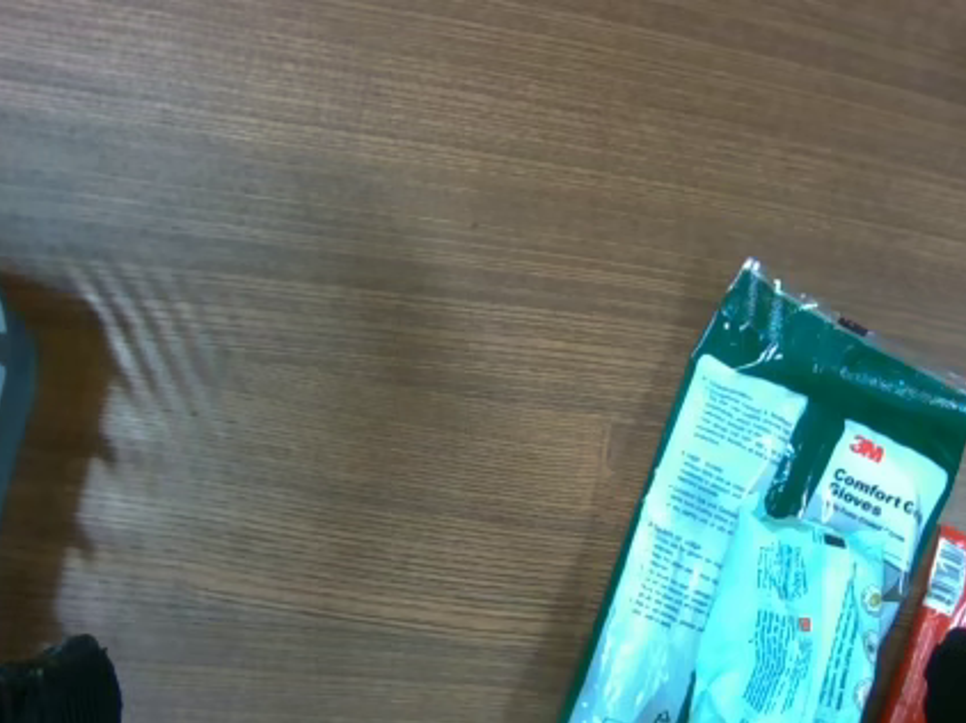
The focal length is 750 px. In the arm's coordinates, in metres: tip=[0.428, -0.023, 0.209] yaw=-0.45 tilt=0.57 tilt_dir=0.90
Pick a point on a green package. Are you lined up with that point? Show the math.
Green package: pixel (816, 419)
Where the gripper would land: (461, 545)
Error right in the image ≈ 0.153 m
Error up in the image ≈ 0.056 m
Image right, in the arm's axes = (cos(yaw), sin(yaw)) = (cos(-0.45), sin(-0.45)) = (0.900, -0.435)
Image up, in the arm's axes = (-sin(yaw), cos(yaw)) = (0.435, 0.900)
Move = error right × image right + error up × image up = 0.153 × (0.900, -0.435) + 0.056 × (0.435, 0.900) = (0.162, -0.016) m
Target = tip + move = (0.428, -0.023) + (0.162, -0.016) = (0.590, -0.039) m
Length of the move = √(0.162² + (-0.016)²) = 0.163 m
Lined up (within 0.02 m)? 0.163 ≥ 0.02, so no
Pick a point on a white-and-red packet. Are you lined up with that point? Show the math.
White-and-red packet: pixel (953, 570)
Where the gripper would land: (461, 545)
Error right in the image ≈ 0.224 m
Error up in the image ≈ -0.011 m
Image right, in the arm's axes = (cos(yaw), sin(yaw)) = (cos(-0.45), sin(-0.45)) = (0.900, -0.435)
Image up, in the arm's axes = (-sin(yaw), cos(yaw)) = (0.435, 0.900)
Move = error right × image right + error up × image up = 0.224 × (0.900, -0.435) + (-0.011) × (0.435, 0.900) = (0.197, -0.107) m
Target = tip + move = (0.428, -0.023) + (0.197, -0.107) = (0.625, -0.130) m
Length of the move = √(0.197² + (-0.107)²) = 0.224 m
Lined up (within 0.02 m)? 0.224 ≥ 0.02, so no
